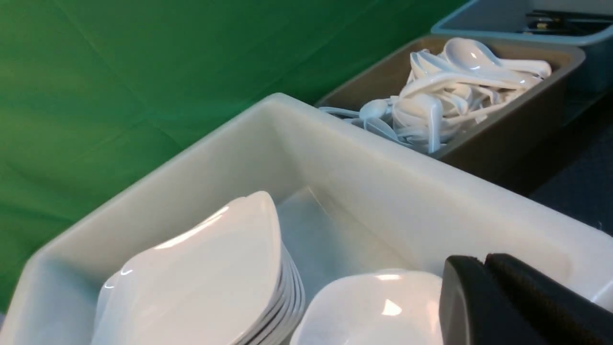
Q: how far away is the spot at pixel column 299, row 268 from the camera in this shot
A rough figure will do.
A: 52 centimetres.
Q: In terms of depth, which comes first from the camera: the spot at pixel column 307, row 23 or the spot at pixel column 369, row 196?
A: The spot at pixel column 369, row 196.
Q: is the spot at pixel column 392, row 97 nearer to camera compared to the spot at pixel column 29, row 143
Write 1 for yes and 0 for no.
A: 0
